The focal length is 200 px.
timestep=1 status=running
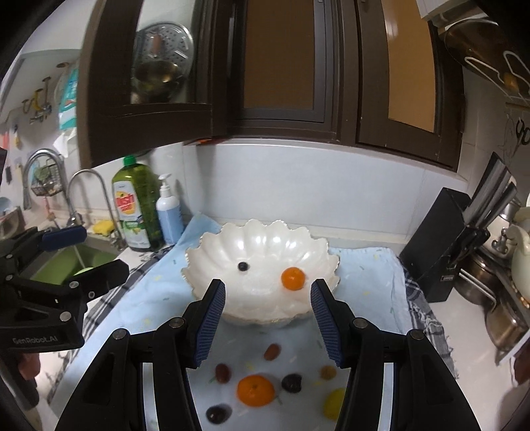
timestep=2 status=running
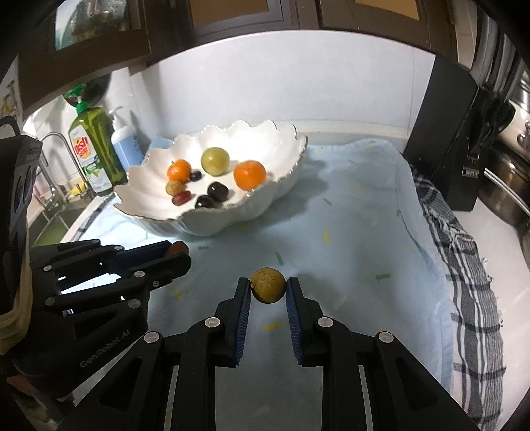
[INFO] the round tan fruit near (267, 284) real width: 21 mm
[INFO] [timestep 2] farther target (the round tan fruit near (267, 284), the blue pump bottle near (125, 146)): the blue pump bottle
